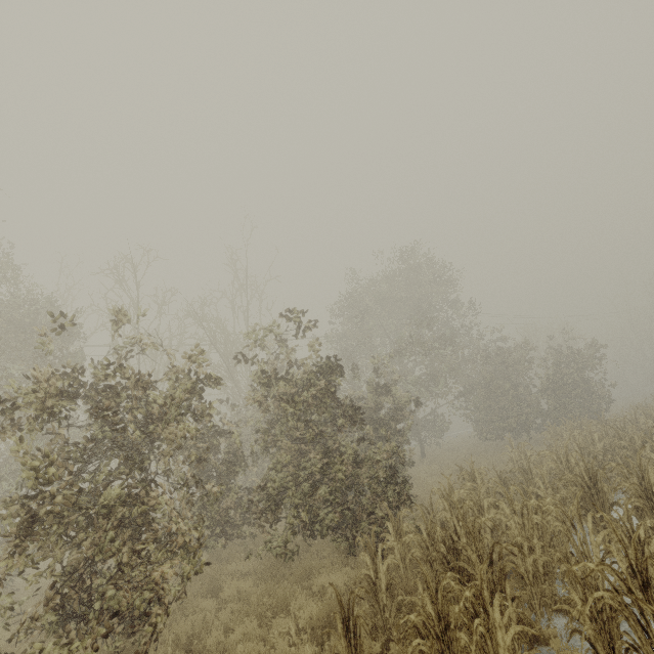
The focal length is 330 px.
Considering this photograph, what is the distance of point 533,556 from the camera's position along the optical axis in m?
5.26

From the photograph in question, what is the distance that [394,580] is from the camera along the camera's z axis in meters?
5.23

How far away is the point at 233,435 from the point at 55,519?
278 centimetres

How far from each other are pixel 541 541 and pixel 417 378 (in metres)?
12.6

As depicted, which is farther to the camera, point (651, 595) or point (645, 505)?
point (645, 505)

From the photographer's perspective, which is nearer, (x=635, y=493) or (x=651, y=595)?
(x=651, y=595)

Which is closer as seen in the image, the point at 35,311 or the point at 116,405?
the point at 116,405

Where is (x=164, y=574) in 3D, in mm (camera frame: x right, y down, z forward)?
(-2422, 3699, 4864)

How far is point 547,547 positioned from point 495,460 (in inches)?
494

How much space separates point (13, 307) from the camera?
1153 cm

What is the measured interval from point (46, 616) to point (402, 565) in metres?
5.22

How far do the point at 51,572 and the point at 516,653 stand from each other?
6232 mm

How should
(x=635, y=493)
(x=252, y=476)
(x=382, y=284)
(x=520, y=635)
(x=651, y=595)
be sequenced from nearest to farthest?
1. (x=651, y=595)
2. (x=520, y=635)
3. (x=635, y=493)
4. (x=252, y=476)
5. (x=382, y=284)

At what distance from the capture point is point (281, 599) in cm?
629

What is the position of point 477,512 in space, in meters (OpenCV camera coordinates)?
(3.25, 4.01, 7.05)

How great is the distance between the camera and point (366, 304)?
71.2 ft

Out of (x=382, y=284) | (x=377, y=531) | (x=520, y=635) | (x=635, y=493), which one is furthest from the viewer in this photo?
(x=382, y=284)

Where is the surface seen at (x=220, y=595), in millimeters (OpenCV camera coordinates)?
(-2278, 5760, 6998)

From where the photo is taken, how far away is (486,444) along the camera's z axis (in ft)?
74.5

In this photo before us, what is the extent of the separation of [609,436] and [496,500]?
7316 millimetres

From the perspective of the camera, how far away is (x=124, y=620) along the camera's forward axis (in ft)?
15.5

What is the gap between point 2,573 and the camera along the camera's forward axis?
4565 millimetres

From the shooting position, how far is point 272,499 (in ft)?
26.3
